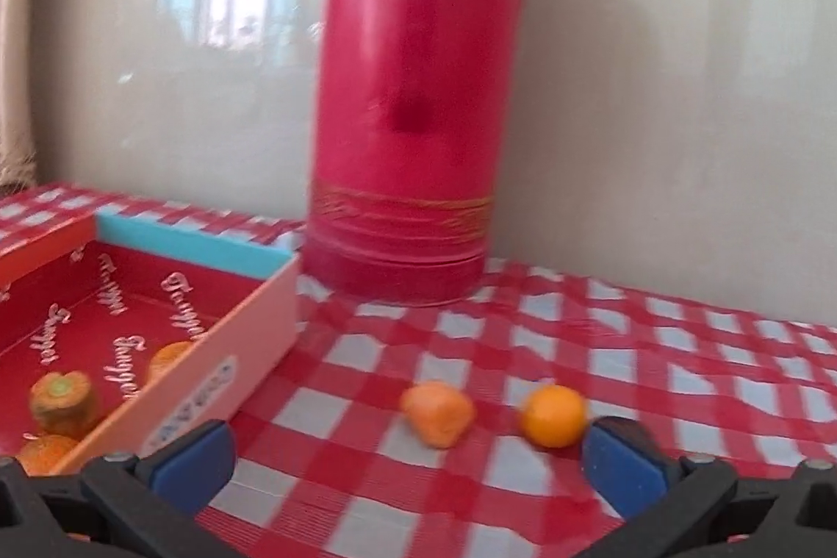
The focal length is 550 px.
> So how far away from us is the box in this picture?
A: 67 cm
B: 17 cm
C: 9 cm
D: 34 cm
D
> how wide is the round orange near (554, 415), more than 2 cm?
A: No
B: Yes
B
> Determine the distance from the round orange near (554, 415) to the box near (92, 296).
A: 57 cm
B: 31 cm
C: 104 cm
D: 17 cm
B
> depth of the round orange near (554, 415)
A: 47 cm
B: 25 cm
C: 89 cm
B
